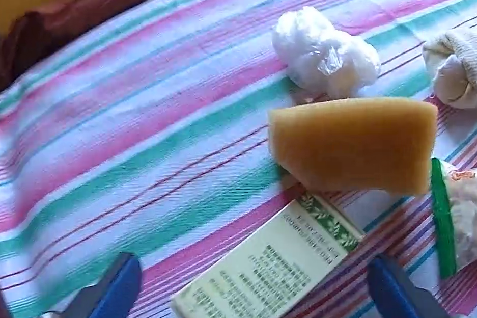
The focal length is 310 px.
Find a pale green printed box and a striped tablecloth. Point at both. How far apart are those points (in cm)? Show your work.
Pale green printed box: at (266, 280), depth ≈ 10.4 cm
Striped tablecloth: at (159, 96), depth ≈ 18.8 cm
Difference across the image ≈ 10.5 cm
Depth difference = 18.8 − 10.4 = 8.4 cm
Straight-line distance = √(difference across the image² + depth difference²) = √(10.5² + 8.4²) = 13.4 cm
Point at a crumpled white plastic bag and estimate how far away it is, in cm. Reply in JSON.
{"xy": [325, 53], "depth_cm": 15.4}
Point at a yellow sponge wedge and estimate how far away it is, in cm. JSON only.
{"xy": [355, 147], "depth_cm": 10.7}
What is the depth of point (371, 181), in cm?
11.2
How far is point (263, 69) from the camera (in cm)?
19.3
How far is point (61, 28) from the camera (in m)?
0.226
